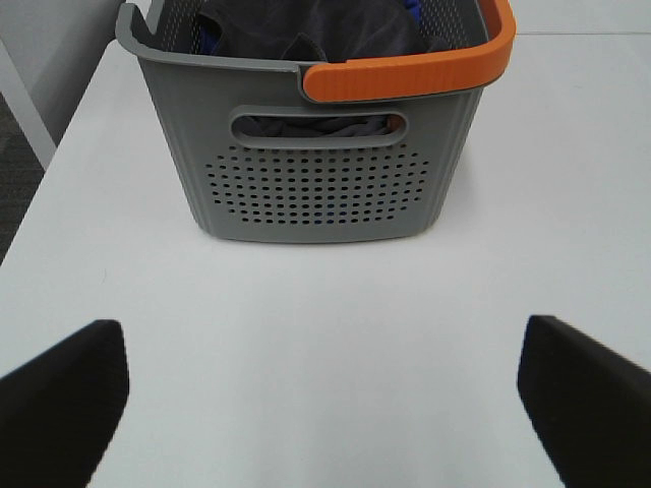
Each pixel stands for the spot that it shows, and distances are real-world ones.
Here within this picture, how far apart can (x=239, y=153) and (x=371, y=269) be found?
15.5 cm

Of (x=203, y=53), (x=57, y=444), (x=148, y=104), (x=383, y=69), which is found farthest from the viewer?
(x=148, y=104)

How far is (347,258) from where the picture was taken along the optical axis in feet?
1.44

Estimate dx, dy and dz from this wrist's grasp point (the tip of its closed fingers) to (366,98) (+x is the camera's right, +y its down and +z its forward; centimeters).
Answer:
(2.7, -10.8, 18.7)

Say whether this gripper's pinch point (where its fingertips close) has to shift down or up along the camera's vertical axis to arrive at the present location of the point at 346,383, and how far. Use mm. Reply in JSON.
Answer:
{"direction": "down", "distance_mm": 86}

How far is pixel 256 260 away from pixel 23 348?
0.610 feet

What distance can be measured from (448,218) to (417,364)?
0.506 ft

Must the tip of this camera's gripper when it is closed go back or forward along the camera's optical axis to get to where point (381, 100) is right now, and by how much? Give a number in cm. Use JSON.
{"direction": "forward", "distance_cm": 19.0}

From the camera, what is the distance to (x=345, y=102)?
31.0cm

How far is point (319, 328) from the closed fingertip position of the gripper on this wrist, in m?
0.28

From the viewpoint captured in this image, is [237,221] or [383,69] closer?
[383,69]

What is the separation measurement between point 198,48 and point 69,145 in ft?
0.56

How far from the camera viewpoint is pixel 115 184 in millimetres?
495

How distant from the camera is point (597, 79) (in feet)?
2.06

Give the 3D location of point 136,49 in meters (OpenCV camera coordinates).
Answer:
(-0.111, -0.103, 0.302)

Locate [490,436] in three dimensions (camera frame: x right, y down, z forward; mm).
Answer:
(113, 145, 342)

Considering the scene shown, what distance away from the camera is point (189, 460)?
330mm

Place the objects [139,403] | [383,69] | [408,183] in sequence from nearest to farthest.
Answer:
[383,69] < [139,403] < [408,183]

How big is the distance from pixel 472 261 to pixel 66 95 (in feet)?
1.65

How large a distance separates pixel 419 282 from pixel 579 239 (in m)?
0.16

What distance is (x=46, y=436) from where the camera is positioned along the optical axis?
0.09 metres

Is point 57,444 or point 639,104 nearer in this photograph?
point 57,444

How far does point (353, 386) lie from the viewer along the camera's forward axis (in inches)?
14.29

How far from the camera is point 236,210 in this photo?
0.41m

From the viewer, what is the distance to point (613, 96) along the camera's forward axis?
0.60 meters

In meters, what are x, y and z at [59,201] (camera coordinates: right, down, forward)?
(-0.250, -0.019, 0.479)

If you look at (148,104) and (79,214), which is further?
(148,104)
